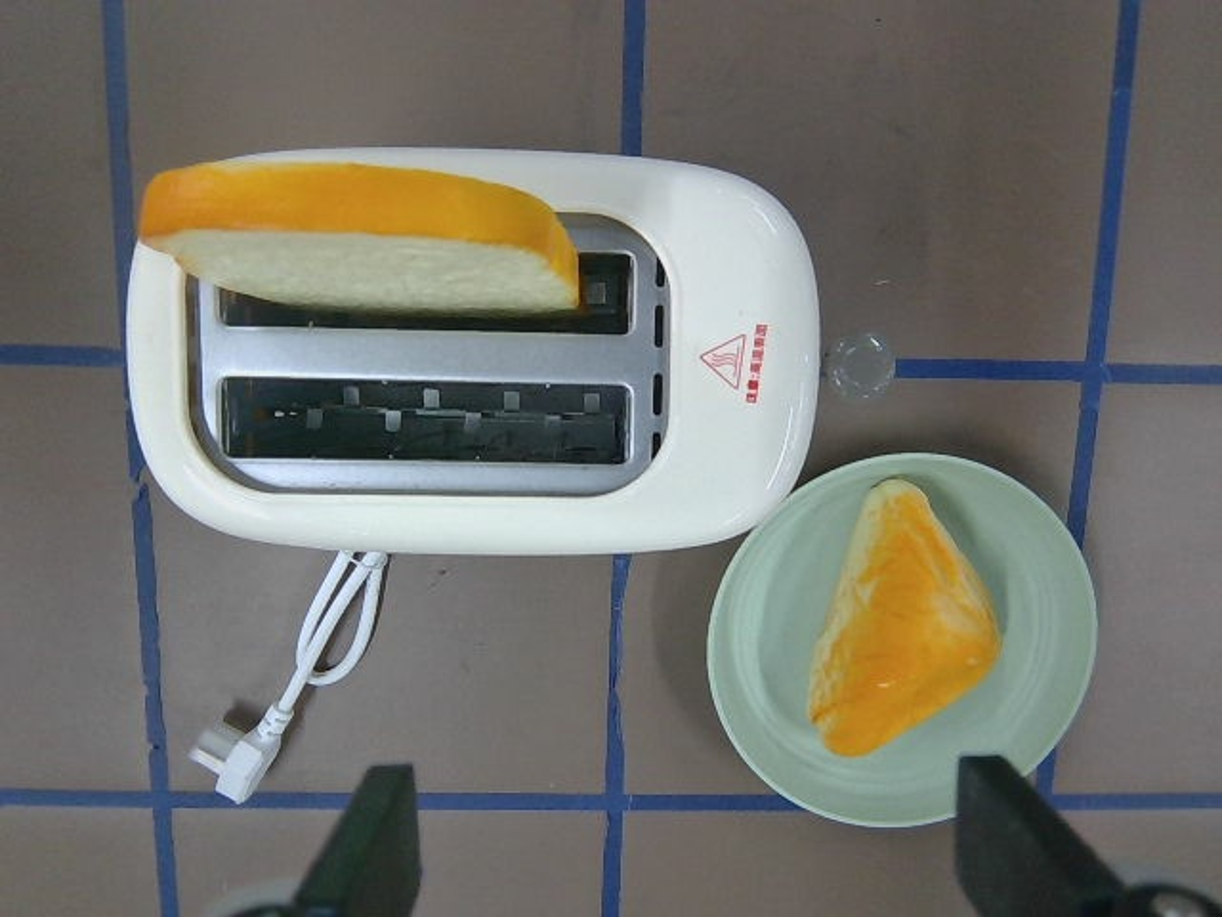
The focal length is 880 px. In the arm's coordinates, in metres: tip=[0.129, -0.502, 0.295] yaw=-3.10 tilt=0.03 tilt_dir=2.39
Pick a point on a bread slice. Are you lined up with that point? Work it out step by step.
Bread slice: pixel (909, 639)
Where the gripper would land: (629, 506)
Offset right in the image ≈ 0.132 m
Offset up in the image ≈ -0.060 m
Image right, in the arm's axes = (cos(yaw), sin(yaw)) = (cos(-3.10), sin(-3.10)) = (-0.999, -0.042)
Image up, in the arm's axes = (-sin(yaw), cos(yaw)) = (0.042, -0.999)
Move = offset right × image right + offset up × image up = 0.132 × (-0.999, -0.042) + (-0.060) × (0.042, -0.999) = (-0.134, 0.054) m
Goal = tip + move = (0.129, -0.502) + (-0.134, 0.054) = (-0.005, -0.448) m
Distance to move = √((-0.134)² + 0.054²) = 0.144 m
Lined up (within 0.02 m)? 0.144 ≥ 0.02, so no
